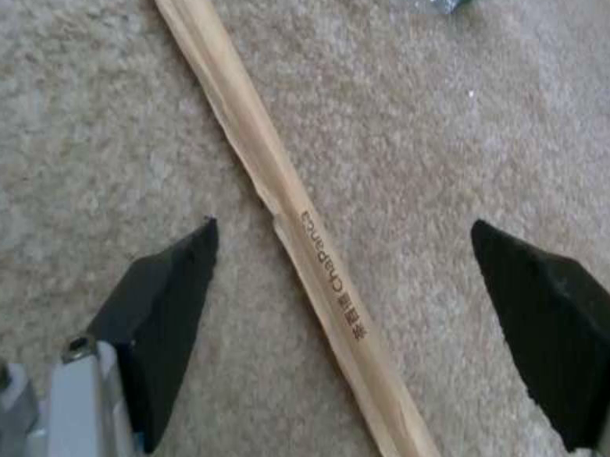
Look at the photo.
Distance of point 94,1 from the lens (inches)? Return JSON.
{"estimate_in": 5.5}

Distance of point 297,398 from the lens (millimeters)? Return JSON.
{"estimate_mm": 130}

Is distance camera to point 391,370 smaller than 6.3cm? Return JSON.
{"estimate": false}

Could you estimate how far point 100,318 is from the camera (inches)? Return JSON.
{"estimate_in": 3.2}

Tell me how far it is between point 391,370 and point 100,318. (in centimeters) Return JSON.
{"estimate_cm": 9.9}

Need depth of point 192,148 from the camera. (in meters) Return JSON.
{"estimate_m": 0.141}

